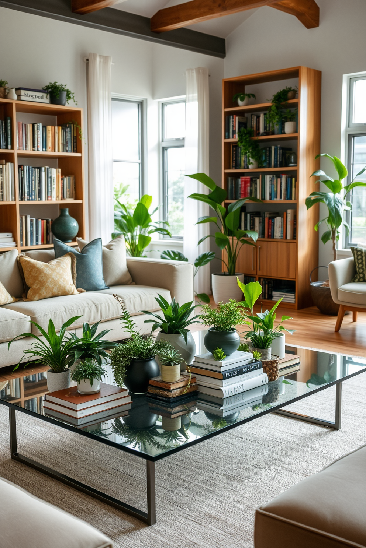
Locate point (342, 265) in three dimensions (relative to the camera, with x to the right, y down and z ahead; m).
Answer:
(1.37, -0.07, 4.83)

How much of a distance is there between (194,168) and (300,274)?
73.4 inches

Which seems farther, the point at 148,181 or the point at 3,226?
the point at 148,181

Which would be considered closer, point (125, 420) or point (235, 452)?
point (125, 420)

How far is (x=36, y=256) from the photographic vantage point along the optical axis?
437 cm

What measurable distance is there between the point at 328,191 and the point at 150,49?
285cm

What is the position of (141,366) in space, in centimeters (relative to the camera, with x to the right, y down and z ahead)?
(-17, 38, 229)

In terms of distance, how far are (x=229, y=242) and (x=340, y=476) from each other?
462 cm

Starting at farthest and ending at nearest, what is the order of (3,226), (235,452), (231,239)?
(231,239) > (3,226) > (235,452)

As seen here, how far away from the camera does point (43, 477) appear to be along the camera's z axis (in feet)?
7.59

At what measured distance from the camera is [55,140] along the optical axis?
17.7ft

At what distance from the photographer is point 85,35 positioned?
6020 mm

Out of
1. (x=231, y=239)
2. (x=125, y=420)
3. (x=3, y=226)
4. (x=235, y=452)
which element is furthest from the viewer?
(x=231, y=239)

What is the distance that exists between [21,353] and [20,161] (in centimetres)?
255

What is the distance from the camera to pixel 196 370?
233 centimetres

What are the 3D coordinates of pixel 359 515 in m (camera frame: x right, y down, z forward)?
(0.38, 0.53, 1.22)

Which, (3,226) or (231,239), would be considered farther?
(231,239)

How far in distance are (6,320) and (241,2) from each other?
346 cm

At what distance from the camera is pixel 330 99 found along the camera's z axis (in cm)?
573

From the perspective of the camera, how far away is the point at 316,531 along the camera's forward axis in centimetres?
121

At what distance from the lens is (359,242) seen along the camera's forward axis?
19.2 feet

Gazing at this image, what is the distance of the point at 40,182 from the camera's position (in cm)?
528

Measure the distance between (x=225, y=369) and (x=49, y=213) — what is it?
159 inches
